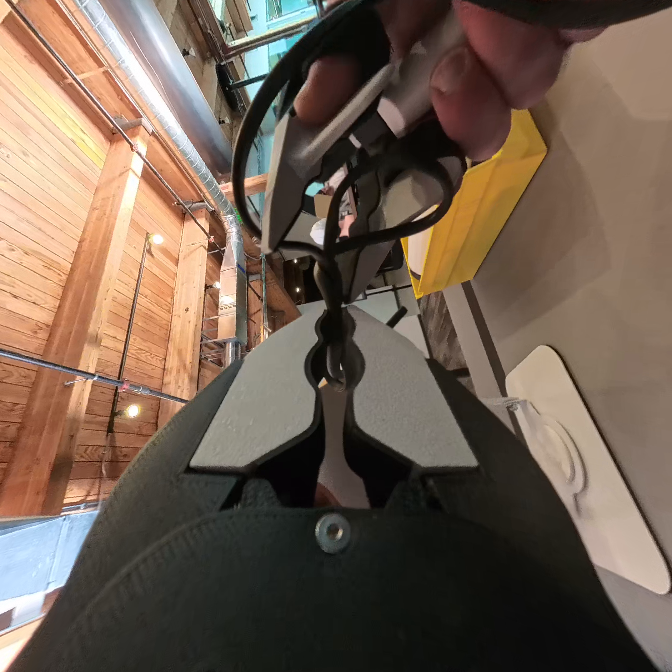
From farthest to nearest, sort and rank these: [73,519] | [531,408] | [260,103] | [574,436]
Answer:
[73,519], [531,408], [574,436], [260,103]

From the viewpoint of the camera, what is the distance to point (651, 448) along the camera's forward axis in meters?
0.22

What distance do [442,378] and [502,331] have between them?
414mm

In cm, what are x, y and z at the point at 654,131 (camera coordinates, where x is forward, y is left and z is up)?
(17.4, -19.4, 12.5)

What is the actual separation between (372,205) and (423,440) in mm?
128

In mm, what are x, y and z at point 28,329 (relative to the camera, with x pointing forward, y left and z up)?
(2211, 2364, 56)

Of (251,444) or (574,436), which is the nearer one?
(251,444)

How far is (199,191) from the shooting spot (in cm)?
443.4

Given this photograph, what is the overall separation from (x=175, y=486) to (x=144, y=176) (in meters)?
4.96

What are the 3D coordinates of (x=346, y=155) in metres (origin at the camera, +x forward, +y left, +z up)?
(0.178, -0.007, 0.112)

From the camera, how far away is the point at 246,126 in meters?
0.12

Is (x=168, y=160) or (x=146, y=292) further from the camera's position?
(x=168, y=160)

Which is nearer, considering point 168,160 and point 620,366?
point 620,366

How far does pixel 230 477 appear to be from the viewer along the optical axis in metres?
0.06

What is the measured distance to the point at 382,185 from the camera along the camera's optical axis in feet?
0.50

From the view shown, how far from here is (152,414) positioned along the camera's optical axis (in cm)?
320.7

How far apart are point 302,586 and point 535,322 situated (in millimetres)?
392

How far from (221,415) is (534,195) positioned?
0.36 meters

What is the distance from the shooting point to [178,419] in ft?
0.24

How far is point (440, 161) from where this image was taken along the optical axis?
135 mm

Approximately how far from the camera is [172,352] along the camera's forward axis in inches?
140.57

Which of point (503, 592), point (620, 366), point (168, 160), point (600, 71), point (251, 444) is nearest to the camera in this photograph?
point (503, 592)

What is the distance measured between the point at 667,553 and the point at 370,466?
1.074 ft
